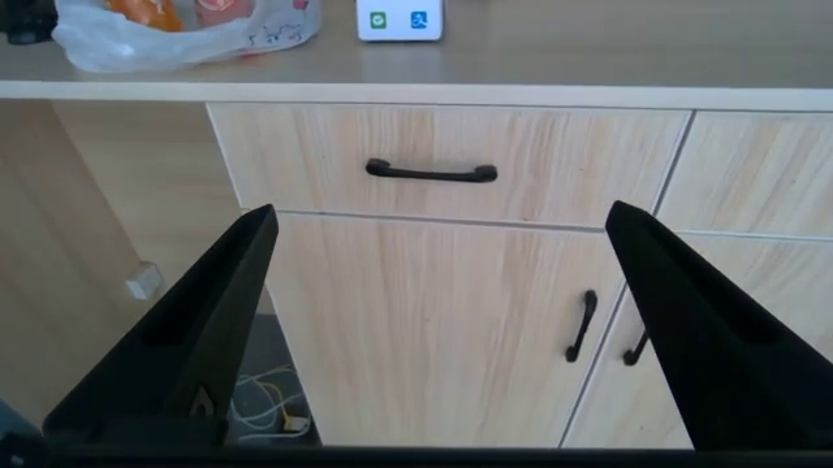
Q: Which way should the bag at <108, 44> slide to get closer to the centre of the photo, right or left?
A: Right
Q: With the gripper at the image centre, which of its sides is less likely to bump the bag at <108, 44>, right or left?
A: Right
